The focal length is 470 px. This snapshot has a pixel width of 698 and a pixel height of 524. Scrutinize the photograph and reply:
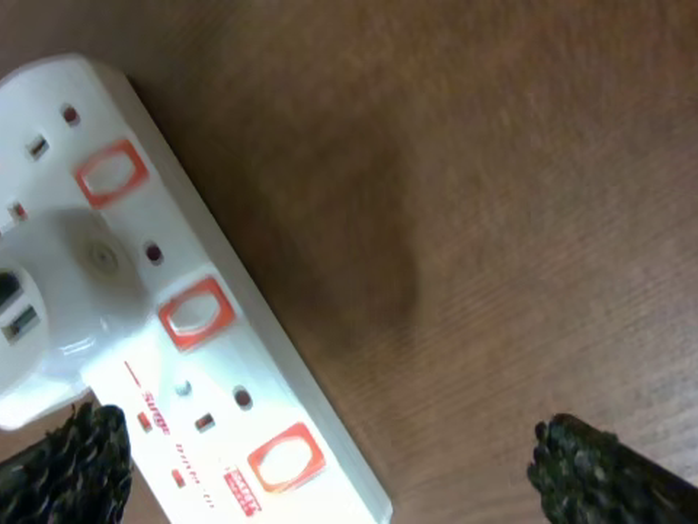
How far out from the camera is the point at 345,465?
0.150 metres

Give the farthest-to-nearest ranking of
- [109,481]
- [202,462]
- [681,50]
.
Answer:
[202,462] > [681,50] > [109,481]

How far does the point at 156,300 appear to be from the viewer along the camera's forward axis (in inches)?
5.95

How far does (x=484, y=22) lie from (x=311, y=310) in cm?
10.7

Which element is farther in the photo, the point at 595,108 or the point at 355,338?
the point at 355,338

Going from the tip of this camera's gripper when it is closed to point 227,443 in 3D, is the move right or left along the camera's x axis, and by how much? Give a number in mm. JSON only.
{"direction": "left", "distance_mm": 38}

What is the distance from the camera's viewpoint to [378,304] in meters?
0.160

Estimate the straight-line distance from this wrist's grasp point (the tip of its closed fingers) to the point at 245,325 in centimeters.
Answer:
6.7

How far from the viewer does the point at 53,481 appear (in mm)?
71

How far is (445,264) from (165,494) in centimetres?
12.5

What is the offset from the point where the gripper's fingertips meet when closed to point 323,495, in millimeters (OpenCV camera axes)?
(-6, 39, 54)

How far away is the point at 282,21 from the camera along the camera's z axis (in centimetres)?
16.0

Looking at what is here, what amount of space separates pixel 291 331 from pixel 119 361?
0.192 feet

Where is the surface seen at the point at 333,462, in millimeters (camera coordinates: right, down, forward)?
(-5, 63, 149)

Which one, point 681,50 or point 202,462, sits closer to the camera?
point 681,50

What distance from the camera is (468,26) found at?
14.4 cm

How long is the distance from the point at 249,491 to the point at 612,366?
120 millimetres

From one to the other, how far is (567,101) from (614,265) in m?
0.050

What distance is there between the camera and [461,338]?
15.4 cm

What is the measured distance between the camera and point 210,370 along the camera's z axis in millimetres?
152

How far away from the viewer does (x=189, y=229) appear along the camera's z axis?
15.3cm

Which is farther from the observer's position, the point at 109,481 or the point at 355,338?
the point at 355,338

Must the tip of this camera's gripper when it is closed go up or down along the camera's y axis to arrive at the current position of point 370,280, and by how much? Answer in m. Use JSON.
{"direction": "up", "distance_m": 0.028}

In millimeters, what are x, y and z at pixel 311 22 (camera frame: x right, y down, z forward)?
(-12, -80, 157)

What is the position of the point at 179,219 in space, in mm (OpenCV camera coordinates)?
(-55, -14, 152)

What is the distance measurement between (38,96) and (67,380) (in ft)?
0.321

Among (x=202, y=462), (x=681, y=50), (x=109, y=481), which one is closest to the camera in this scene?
(x=109, y=481)
